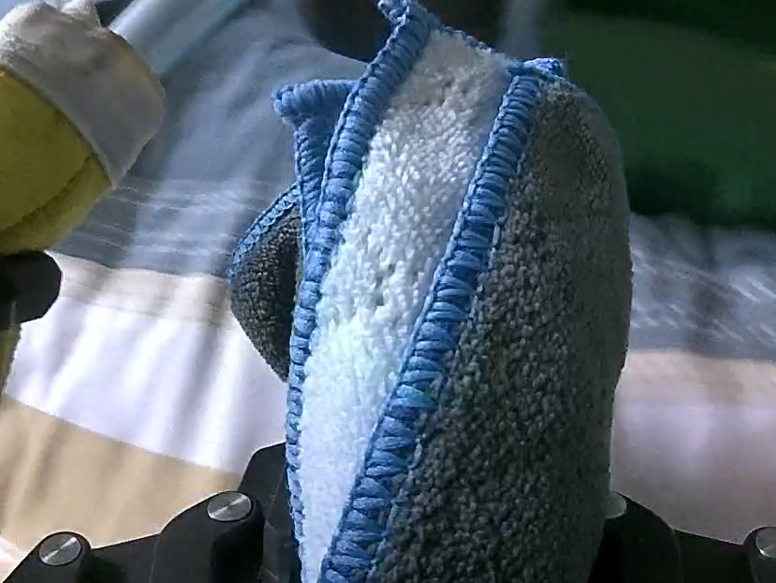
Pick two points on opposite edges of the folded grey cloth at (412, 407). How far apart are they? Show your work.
Actual size ≈ 4.3 cm
Endpoints: (286, 407), (613, 407)
Apparent size = 613 - 286 = 327 px
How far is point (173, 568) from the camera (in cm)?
6.4
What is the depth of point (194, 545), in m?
0.069
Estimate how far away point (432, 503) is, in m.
0.061
